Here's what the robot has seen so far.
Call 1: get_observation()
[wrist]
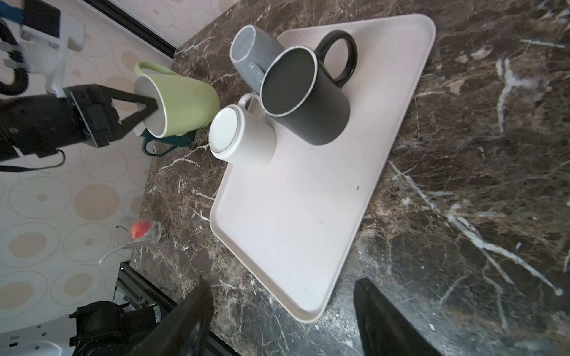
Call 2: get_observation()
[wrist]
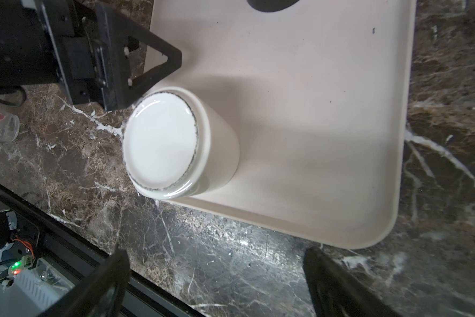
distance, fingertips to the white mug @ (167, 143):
7.4 centimetres
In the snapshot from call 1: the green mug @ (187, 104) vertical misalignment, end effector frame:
Up 4.4 centimetres
